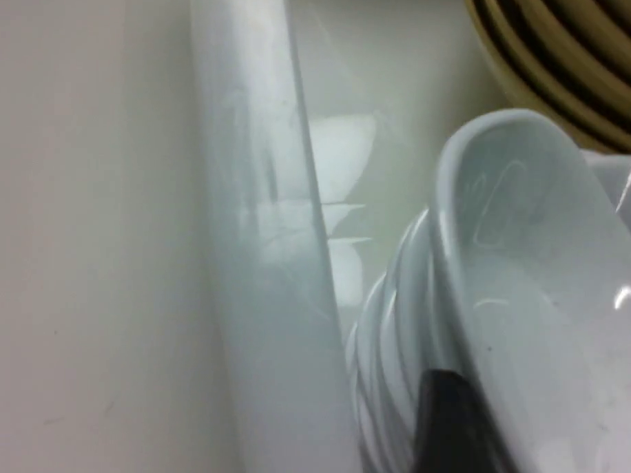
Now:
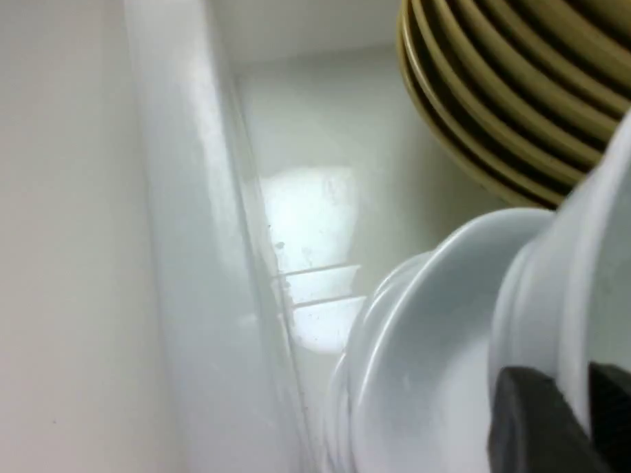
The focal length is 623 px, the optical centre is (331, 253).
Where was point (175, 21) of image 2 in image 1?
out of view
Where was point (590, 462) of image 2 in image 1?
on the gripper
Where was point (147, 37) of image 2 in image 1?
out of view
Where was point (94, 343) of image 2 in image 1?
[94, 252]
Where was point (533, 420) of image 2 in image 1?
on the gripper
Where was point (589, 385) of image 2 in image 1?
on the gripper
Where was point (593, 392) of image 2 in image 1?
on the gripper
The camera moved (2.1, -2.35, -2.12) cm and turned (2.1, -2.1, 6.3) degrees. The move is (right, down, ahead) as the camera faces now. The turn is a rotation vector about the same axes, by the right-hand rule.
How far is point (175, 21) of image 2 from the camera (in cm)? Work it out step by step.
In image 1: out of view, so can't triangulate
Depth by eye ≈ 24.2 cm
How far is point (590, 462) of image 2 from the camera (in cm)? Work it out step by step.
In image 1: it moves with the camera, so can't triangulate
Depth by eye ≈ 7.2 cm
